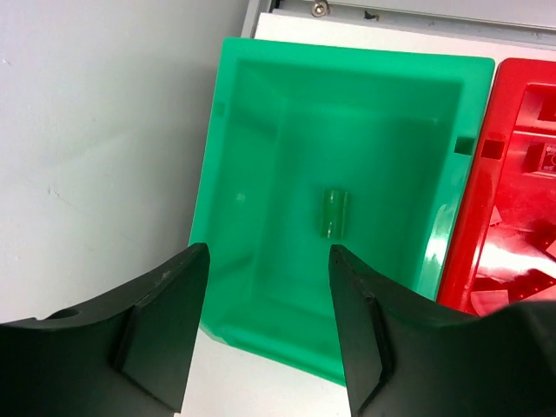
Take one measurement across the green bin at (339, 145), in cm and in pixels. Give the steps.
Real size: about 17.2 cm
Edges: (304, 368), (359, 50)
Size in pixels = sqrt((359 - 304)^2 + (368 - 50)^2) = 323 px
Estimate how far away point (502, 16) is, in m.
0.21
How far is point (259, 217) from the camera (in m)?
0.23
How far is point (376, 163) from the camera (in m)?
0.22
